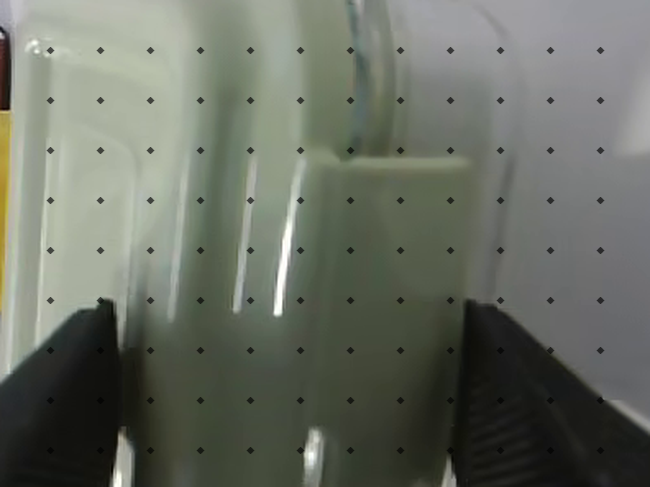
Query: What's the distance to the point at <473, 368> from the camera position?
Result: The depth is 10.8 centimetres.
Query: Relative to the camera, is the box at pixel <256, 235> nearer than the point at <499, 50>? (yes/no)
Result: yes
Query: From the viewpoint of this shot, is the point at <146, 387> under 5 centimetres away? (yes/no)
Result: no
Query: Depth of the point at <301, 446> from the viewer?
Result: That's 9.9 centimetres.
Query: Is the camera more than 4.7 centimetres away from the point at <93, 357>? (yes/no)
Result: yes
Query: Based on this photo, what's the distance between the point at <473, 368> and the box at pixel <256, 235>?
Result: Looks like 3.4 centimetres.
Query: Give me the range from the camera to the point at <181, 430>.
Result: About 10.4 centimetres from the camera.
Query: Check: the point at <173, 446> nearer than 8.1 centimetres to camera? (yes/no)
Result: no
